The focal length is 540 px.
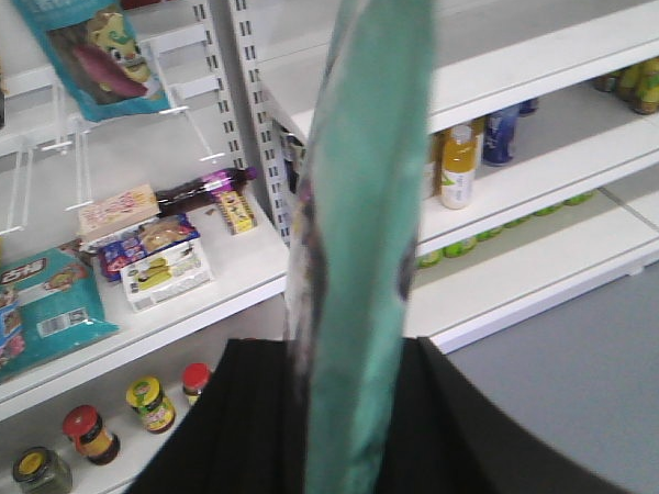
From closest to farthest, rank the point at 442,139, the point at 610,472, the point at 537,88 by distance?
the point at 537,88
the point at 442,139
the point at 610,472

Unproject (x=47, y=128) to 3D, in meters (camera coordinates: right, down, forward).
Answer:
(-0.501, -0.211, 0.960)

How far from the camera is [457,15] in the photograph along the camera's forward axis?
3.910 ft

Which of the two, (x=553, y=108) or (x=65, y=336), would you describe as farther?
(x=553, y=108)

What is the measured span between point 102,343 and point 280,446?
3.062ft

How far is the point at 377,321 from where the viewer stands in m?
0.068

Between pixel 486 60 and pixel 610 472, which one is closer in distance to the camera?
pixel 486 60

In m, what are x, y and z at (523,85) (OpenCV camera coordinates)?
(0.345, -0.290, 0.964)

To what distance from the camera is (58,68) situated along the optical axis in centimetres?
88.8

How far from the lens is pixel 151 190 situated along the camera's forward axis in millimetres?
1119

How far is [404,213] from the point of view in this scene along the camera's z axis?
6.4 centimetres

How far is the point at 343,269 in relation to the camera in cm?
7.0

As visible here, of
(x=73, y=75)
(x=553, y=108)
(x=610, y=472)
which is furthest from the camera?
(x=553, y=108)

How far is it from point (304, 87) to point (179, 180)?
1.164 ft

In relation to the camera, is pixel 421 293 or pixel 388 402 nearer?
pixel 388 402

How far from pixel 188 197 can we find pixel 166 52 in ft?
0.985

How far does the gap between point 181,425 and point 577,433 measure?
1.254 m

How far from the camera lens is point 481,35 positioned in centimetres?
111.2

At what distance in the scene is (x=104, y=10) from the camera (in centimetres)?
79.4

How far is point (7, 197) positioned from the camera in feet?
3.375

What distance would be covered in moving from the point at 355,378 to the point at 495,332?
1.350 m

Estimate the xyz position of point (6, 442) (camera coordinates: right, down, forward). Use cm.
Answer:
(-68.6, 41.7, 116.5)

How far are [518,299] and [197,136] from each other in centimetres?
82.0
